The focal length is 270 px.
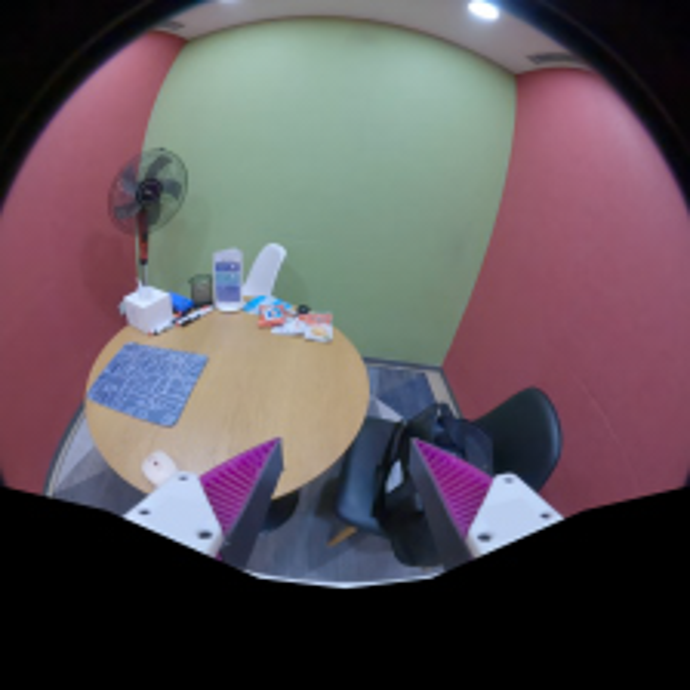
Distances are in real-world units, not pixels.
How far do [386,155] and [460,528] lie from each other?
1.611 m

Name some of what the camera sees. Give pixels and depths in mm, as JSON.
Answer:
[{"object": "white box", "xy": [146, 309], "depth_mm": 628}, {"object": "standing fan", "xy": [146, 192], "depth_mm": 803}, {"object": "round wooden table", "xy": [263, 401], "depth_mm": 568}, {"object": "blue patterned mouse mat", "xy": [149, 383], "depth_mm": 513}]

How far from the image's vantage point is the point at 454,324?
183.7 cm

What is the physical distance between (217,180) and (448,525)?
1747 millimetres

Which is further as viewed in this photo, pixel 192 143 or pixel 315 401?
pixel 192 143

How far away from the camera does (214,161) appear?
3.818ft

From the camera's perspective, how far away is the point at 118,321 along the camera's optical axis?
1.373 metres

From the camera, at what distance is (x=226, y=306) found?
0.852 m

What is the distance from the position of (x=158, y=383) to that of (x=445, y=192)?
1.645 metres

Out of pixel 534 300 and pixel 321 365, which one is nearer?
pixel 321 365

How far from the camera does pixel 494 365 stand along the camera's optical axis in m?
1.376

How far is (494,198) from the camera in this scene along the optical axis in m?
1.323

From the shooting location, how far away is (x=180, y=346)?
0.657 m

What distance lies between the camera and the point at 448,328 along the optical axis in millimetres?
1851

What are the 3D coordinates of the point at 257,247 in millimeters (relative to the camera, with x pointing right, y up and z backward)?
(-535, 583, -1503)

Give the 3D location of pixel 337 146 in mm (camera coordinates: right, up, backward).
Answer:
(-45, 1085, -1185)

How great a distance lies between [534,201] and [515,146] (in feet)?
1.589

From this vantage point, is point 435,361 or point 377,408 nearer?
point 377,408
